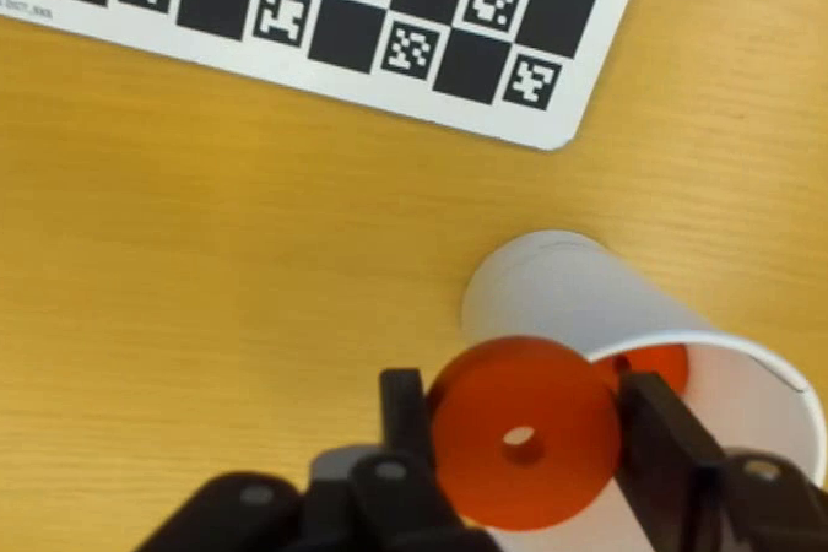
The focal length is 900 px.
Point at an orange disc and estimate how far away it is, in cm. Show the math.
Pixel: (525, 387)
Endpoints: (523, 337), (527, 530)
Span in pixels = sqrt((527 - 523)^2 + (530 - 337)^2) = 193 px
True span: about 3.6 cm
Distance = focal length * true span / span in pixels = 900 * 3.6 / 193 = 16.8 cm
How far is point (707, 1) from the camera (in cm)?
28.3
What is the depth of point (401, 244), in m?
0.311
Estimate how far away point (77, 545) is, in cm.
35.7
